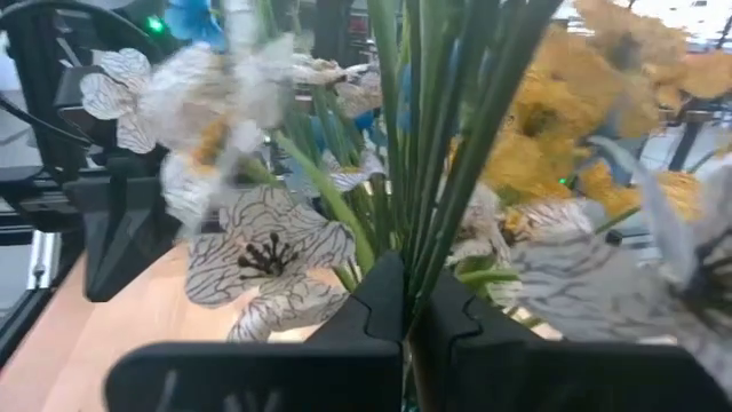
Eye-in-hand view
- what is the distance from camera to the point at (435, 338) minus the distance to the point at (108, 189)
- roughly -170 millimetres
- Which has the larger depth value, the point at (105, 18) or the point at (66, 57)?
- the point at (66, 57)
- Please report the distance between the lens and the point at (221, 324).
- roughly 396 millimetres
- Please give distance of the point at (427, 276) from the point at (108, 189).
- roughly 241 millimetres
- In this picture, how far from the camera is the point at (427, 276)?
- roughly 82 millimetres
